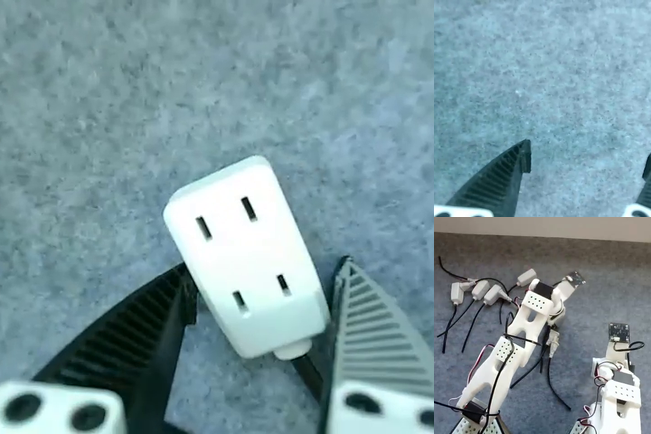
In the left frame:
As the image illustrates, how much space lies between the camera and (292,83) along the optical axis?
4.21 inches

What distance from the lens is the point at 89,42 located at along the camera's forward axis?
0.109 meters

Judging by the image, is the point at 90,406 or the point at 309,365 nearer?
the point at 90,406

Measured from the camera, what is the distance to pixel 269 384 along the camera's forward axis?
0.433ft

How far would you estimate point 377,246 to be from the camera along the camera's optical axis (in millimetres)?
117

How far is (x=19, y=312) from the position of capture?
0.133m

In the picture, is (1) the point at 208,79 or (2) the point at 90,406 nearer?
(2) the point at 90,406

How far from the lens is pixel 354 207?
0.375 ft

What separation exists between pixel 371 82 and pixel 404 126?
14 millimetres

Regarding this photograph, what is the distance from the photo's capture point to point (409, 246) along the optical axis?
0.116 meters

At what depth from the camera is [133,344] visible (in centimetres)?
9.5

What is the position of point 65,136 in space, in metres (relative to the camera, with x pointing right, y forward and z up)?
(-0.043, 0.116, 0.023)

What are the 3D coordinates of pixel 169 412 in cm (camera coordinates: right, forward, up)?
(-1.6, 13.8, -6.6)

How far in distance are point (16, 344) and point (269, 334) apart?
0.086 m

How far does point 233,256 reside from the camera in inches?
3.99

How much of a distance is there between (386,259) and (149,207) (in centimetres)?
7.0

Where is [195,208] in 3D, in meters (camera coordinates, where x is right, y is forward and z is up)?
(-0.005, 0.098, 0.002)

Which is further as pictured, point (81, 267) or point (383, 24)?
point (81, 267)

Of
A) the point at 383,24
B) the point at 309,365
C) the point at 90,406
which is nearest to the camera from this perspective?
the point at 90,406

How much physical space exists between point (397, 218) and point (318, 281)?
0.031 metres

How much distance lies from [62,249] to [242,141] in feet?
0.211

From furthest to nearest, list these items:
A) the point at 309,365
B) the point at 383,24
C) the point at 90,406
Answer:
the point at 309,365 > the point at 383,24 > the point at 90,406

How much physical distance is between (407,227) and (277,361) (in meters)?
0.056
